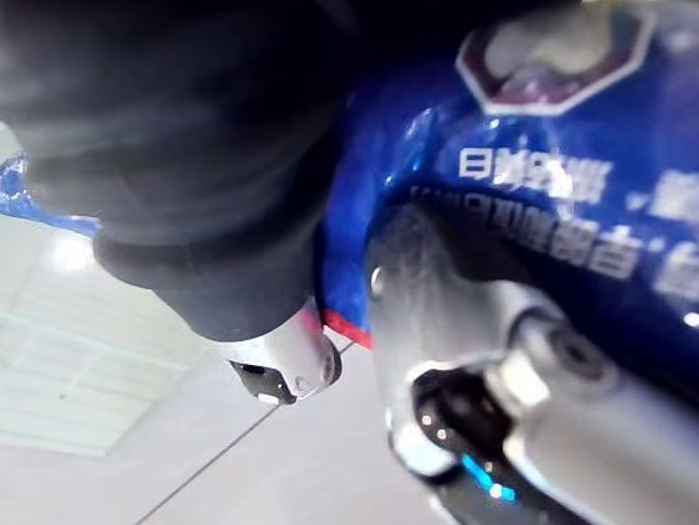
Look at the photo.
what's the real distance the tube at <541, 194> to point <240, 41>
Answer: About 2.2 inches
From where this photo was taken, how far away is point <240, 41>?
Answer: About 2.2 inches
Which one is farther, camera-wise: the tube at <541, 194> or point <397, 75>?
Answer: Point <397, 75>
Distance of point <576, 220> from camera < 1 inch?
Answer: No
